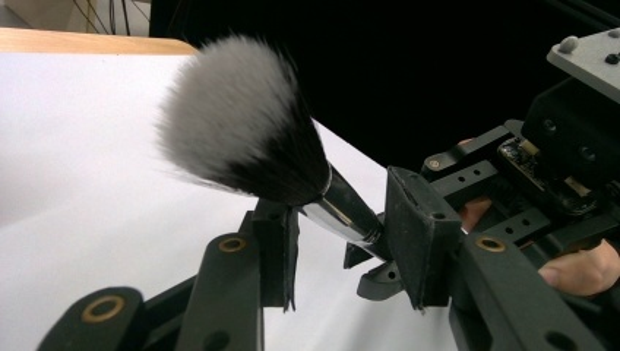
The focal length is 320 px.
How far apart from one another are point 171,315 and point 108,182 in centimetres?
21.9

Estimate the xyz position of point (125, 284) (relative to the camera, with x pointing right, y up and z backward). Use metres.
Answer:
(-0.113, -0.066, -0.192)

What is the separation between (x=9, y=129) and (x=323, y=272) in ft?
0.877

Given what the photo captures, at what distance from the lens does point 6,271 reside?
0.168 metres

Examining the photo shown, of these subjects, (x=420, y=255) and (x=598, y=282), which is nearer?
(x=420, y=255)

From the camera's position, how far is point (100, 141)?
10.68 inches

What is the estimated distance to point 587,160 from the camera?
14.0 cm

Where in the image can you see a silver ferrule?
[339, 212]

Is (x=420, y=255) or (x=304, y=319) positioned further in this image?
(x=304, y=319)

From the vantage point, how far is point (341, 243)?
30.7cm

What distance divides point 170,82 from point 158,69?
0.035 metres

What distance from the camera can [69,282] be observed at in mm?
177

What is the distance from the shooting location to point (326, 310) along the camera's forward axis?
0.239m

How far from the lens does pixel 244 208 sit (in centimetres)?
28.5

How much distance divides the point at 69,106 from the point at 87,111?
0.015 meters

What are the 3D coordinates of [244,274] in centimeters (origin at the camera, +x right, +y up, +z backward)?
(-1.3, -1.9, -6.2)

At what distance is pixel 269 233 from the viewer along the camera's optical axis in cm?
7.7

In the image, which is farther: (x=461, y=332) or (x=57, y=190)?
(x=57, y=190)
